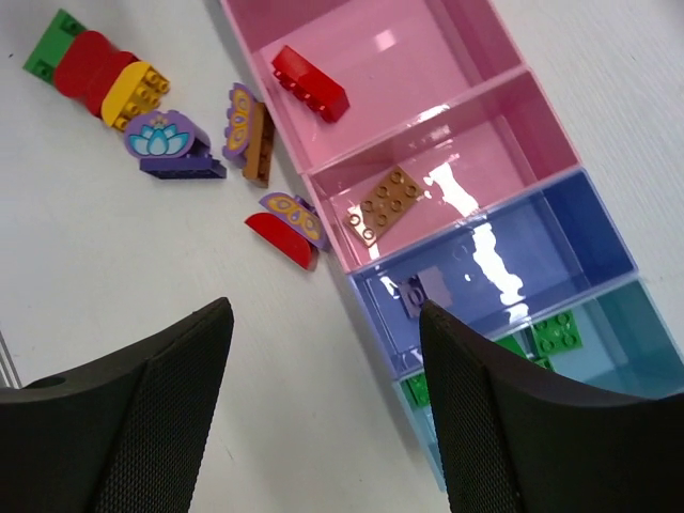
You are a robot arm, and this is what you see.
[request] I'd like to know the distance between the spot at pixel (x=496, y=91) and the spot at pixel (x=331, y=37). Measure in m.
[reply] approximately 0.159 meters
[request] I'd like to know the distance between the spot at pixel (x=327, y=382) and the spot at pixel (x=592, y=47). Measure in m.
[reply] approximately 0.349 meters
[request] I'd like to know the distance between the spot at pixel (x=239, y=219) and the spot at pixel (x=173, y=490). Measure in m.
[reply] approximately 0.285 meters
